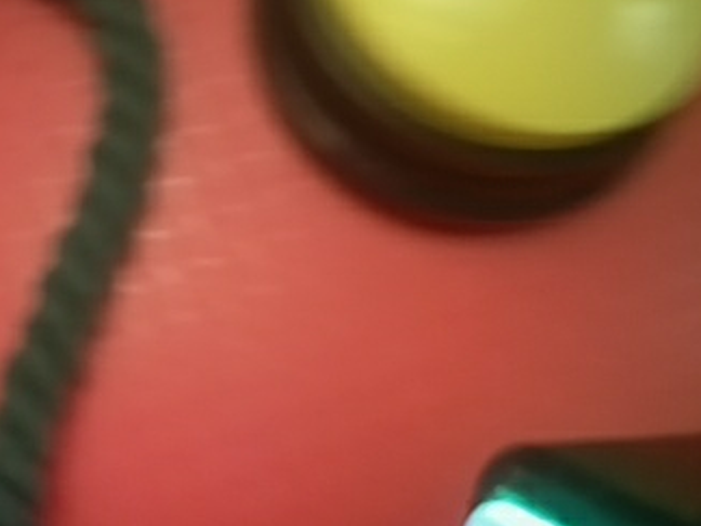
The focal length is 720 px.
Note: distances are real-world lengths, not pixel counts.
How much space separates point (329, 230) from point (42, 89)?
0.217 ft

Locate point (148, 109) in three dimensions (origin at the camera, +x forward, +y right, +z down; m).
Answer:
(0.143, -0.041, -0.032)

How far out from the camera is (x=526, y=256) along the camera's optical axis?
16.0 cm

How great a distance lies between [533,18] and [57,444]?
0.379 feet

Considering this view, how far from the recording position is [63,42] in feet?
0.466

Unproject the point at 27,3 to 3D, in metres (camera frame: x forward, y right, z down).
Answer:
(0.142, -0.067, -0.055)

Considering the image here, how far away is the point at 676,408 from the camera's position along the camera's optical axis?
0.536 ft

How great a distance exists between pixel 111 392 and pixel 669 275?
0.122 meters

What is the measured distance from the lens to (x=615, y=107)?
0.423 feet

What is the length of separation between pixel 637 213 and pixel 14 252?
0.435 ft

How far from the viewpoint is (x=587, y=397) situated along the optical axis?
0.521 feet

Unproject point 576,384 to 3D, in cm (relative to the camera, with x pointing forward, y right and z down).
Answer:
(15.8, 4.7, 2.5)

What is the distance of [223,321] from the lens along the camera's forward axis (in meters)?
0.142

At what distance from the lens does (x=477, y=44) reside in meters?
0.124

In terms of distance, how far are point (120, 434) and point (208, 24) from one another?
0.286ft

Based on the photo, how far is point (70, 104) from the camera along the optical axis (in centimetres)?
14.1

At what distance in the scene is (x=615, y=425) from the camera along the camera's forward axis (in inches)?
6.28

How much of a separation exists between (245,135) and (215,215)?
0.059ft
